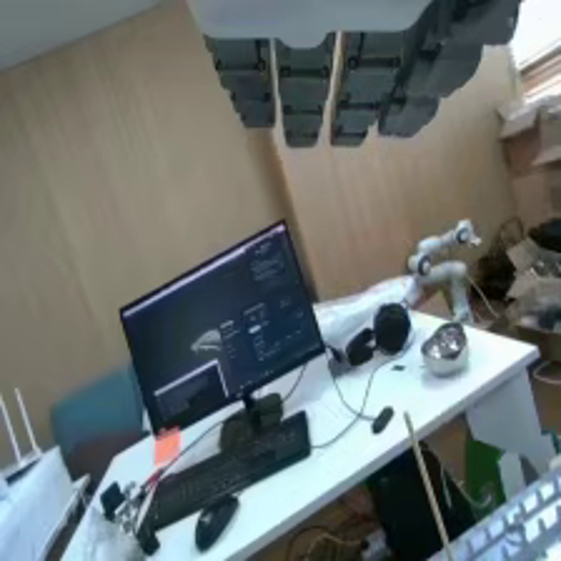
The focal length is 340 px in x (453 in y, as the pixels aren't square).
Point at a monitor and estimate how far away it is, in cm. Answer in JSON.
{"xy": [199, 344], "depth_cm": 101.5}
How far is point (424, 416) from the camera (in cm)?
72.9
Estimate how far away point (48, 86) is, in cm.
246.5
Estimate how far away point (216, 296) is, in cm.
102.2
